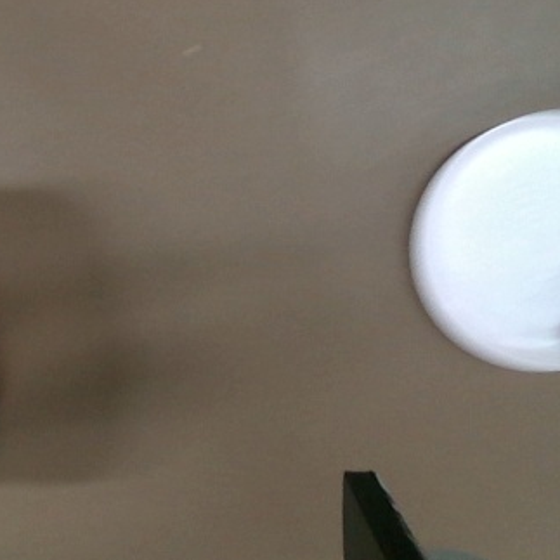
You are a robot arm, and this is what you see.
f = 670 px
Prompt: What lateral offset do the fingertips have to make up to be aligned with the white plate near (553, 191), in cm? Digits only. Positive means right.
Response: 27.9

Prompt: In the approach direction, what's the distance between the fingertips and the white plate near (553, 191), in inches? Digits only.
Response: 12.9

